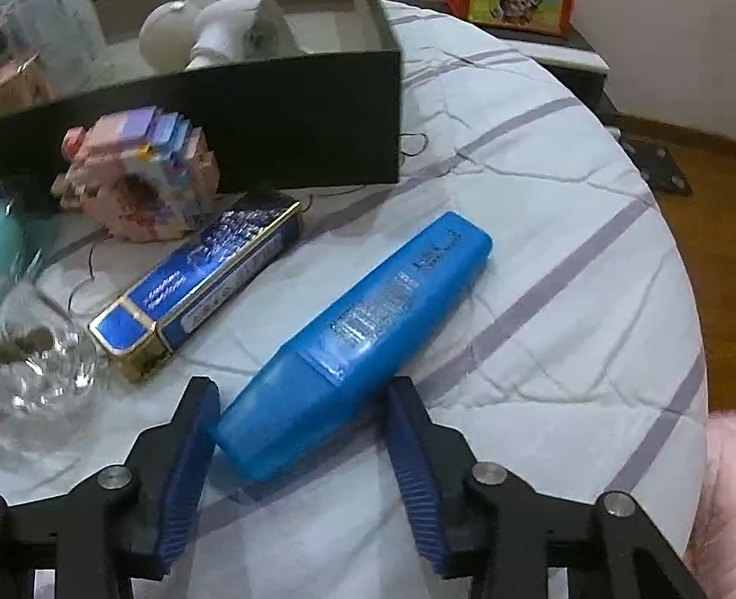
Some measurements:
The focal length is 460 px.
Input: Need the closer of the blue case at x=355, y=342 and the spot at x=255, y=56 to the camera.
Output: blue case at x=355, y=342
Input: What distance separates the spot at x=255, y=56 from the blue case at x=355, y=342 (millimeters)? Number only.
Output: 151
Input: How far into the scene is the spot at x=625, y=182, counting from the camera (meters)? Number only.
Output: 0.18
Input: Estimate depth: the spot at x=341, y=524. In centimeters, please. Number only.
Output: 10
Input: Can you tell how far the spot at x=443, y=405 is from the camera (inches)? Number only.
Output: 5
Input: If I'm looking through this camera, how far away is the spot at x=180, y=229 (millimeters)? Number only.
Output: 153
